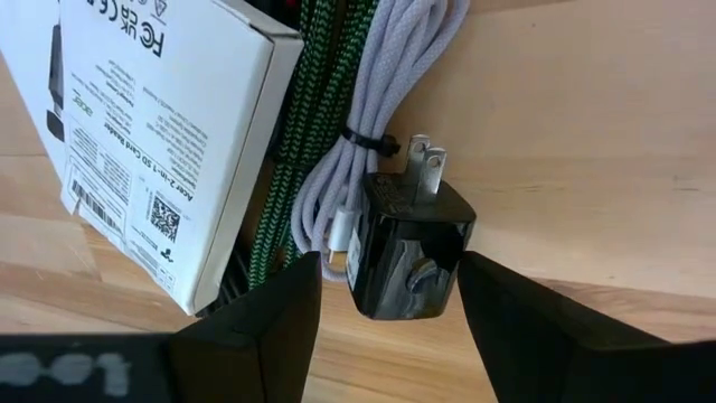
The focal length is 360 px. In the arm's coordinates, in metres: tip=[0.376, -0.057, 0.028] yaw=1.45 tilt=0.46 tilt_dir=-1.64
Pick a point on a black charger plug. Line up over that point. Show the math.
Black charger plug: pixel (414, 225)
Spot straight below the gripper: (393, 268)
Gap right in the picture: about 0.006 m
Gap up in the picture: about 0.016 m
Picture right, in the arm's axes = (cos(yaw), sin(yaw)) = (cos(1.45), sin(1.45)) = (0.121, 0.993)
Picture up, in the arm's axes = (-sin(yaw), cos(yaw)) = (-0.993, 0.121)
Move = gap right * picture right + gap up * picture up = 0.006 * (0.121, 0.993) + 0.016 * (-0.993, 0.121) = (-0.015, 0.008) m
Goal = tip + move = (0.376, -0.057) + (-0.015, 0.008) = (0.361, -0.049) m
Distance to move = sqrt((-0.015)^2 + 0.008^2) = 0.017 m
Lined up already (within 0.02 m)? 0.017 < 0.02, so yes
